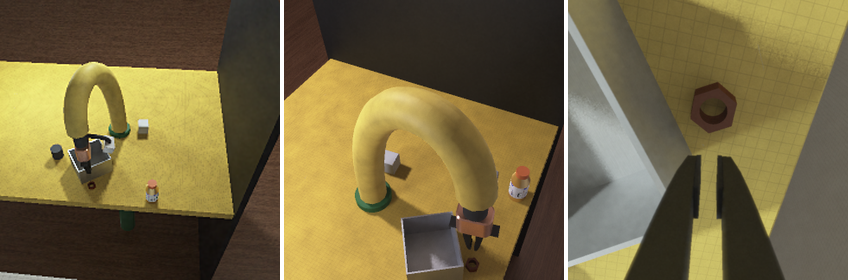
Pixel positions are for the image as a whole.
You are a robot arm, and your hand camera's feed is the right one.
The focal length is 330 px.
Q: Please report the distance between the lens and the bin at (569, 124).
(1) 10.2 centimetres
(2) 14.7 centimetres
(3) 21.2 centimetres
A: 3
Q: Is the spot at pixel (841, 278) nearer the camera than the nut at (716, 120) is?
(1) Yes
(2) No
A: 2
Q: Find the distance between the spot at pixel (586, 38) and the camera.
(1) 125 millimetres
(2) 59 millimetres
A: 1
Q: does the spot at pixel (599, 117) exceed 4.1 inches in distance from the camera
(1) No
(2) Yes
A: 2
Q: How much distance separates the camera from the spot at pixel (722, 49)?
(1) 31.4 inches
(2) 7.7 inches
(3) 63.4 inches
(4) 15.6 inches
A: 2
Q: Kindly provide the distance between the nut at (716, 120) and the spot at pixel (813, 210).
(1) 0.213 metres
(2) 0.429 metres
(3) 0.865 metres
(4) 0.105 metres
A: 3
